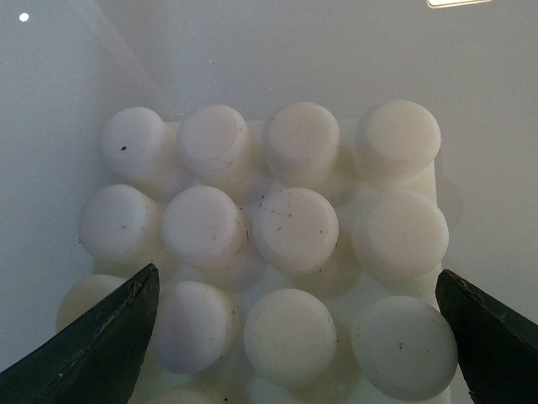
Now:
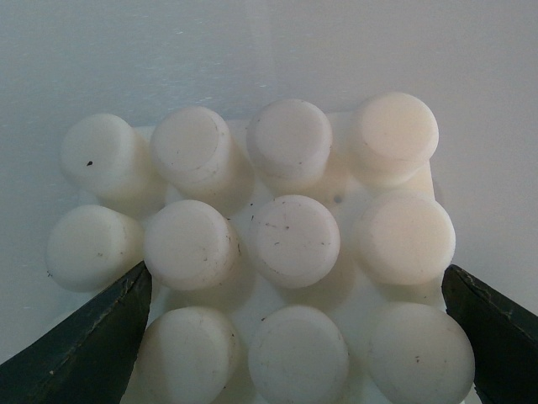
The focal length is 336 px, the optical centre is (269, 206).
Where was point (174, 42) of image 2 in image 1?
out of view
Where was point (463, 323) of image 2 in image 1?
on the gripper
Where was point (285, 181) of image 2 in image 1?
moved
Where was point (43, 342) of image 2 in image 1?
on the gripper
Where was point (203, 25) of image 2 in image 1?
out of view
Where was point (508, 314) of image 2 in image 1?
on the gripper
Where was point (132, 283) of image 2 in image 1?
on the gripper
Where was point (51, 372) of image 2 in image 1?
on the gripper
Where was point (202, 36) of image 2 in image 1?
out of view
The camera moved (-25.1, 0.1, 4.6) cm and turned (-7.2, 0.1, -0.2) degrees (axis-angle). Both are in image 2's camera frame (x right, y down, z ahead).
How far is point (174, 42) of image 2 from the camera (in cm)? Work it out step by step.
In image 1: out of view, so can't triangulate
Depth by eye ≈ 14.2 cm
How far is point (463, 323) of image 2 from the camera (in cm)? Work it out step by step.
In image 1: it moves with the camera, so can't triangulate
Depth by eye ≈ 8.9 cm
